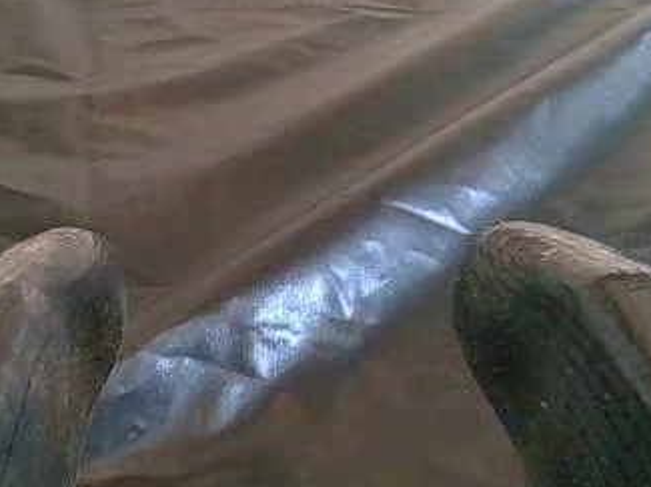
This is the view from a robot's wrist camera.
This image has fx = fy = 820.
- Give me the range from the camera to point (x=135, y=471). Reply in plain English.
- Point (x=135, y=471) sits 17.3 centimeters from the camera.
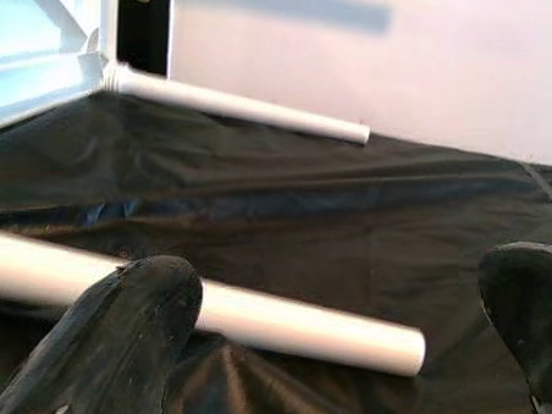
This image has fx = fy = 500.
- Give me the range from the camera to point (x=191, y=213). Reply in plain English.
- Point (x=191, y=213) sits 40.5 centimeters from the camera.
